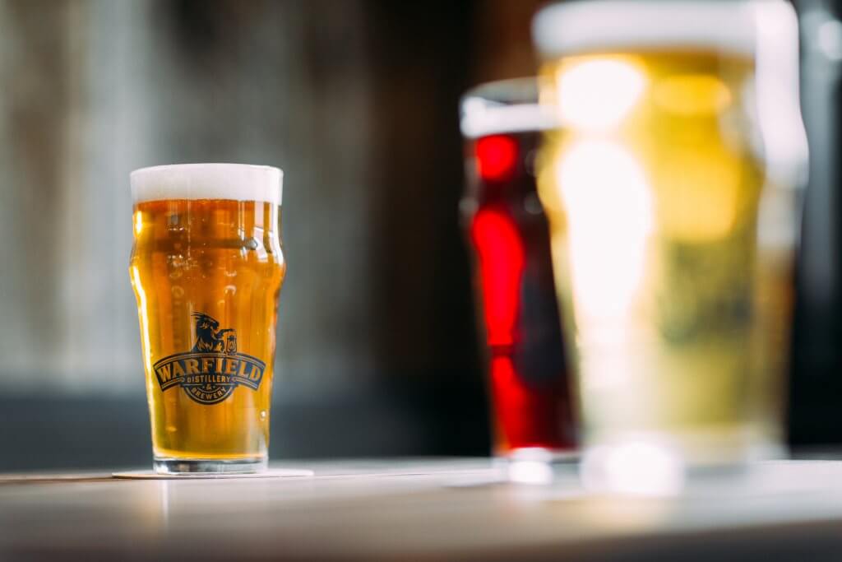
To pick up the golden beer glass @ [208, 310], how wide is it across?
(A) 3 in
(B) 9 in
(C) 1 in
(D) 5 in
A

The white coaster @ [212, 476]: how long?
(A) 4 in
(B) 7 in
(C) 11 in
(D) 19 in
A

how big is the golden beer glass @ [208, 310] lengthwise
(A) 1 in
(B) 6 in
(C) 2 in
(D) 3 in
B

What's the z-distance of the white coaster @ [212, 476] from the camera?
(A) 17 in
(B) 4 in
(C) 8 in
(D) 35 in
D

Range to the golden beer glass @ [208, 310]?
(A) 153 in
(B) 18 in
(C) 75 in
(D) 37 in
D

